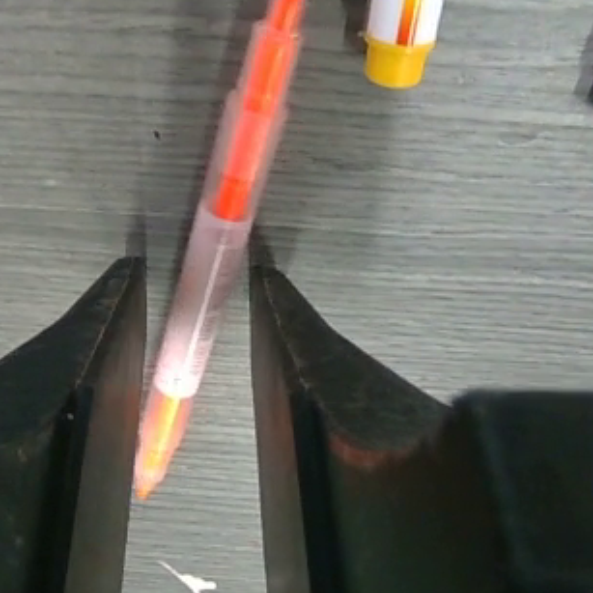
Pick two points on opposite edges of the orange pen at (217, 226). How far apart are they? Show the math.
Real size ≈ 1.0 cm
Endpoints: (194, 220), (248, 235)
Size in the image = √((248 - 194)² + (235 - 220)²) = 56 px
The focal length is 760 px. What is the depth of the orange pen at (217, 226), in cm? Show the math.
Distance from the camera = focal length · real size / size in the image = 760 · 1.0 / 56 = 13.6 cm
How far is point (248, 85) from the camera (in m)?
0.12
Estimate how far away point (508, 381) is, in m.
0.16
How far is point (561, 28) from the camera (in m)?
0.12
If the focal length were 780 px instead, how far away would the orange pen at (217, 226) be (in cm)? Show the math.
Distance from the camera = focal length · real size / size in the image = 780 · 1.0 / 56 = 13.9 cm
